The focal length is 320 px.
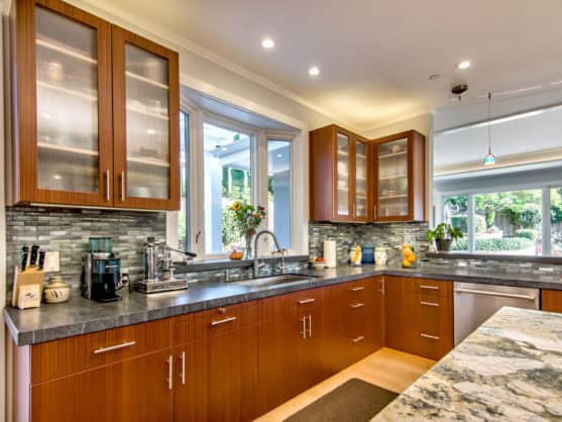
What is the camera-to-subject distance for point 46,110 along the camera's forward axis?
5.16ft

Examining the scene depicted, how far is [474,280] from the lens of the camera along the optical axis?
2.69 meters

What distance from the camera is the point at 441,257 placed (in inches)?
134

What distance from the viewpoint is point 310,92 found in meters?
3.21

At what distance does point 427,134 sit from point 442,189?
4.87 m

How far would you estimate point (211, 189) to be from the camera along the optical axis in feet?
9.55

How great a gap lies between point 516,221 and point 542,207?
0.58 m

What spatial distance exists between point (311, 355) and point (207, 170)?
1.75 m

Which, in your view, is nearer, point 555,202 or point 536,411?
point 536,411

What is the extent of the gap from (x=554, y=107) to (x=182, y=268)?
3933 mm

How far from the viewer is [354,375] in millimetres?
2677

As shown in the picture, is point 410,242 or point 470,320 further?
point 410,242

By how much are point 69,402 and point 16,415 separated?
0.49m

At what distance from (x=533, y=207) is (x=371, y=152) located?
496 cm

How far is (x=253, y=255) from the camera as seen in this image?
9.44 ft

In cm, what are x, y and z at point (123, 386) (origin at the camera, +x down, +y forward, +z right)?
(76, 141, -68)

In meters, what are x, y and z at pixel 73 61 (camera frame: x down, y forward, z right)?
(-0.76, 1.66, -1.05)

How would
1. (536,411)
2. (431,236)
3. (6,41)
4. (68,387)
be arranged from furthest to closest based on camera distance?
(431,236)
(6,41)
(68,387)
(536,411)

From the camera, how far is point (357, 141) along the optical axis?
3608mm

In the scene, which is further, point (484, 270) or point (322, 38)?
point (484, 270)

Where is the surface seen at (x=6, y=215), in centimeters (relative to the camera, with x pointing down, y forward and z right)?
(2, 164, -137)

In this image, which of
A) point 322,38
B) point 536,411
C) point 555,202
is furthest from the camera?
point 555,202

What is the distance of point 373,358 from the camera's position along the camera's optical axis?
2981mm
